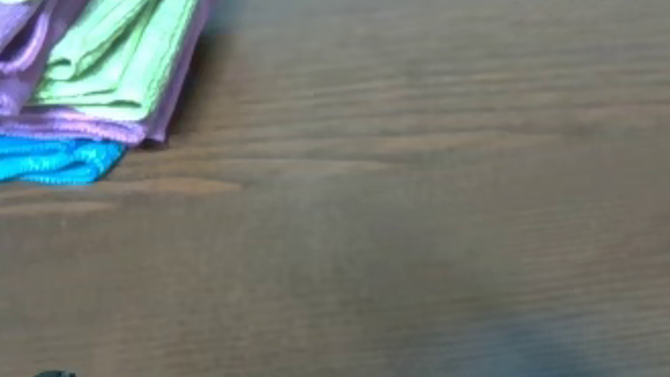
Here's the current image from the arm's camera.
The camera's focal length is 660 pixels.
Check whether the distance from the camera to the spot at pixel (80,149) exceeds 50 cm. Answer yes or no.
No

How far off is the spot at pixel (68,106) from the spot at pixel (508,182), in centimetres? No need to be exact.
21 cm

Please report the distance between the lens and the spot at pixel (371,29). I need it in centimetres. No need to be exact.
41 cm

Camera-to-spot at pixel (53,162) range, in centimetres? No need to be exact.
34 cm

Could you estimate how far the spot at pixel (508,182) is from the camera, in centimetres? No need to be exact.
30 cm

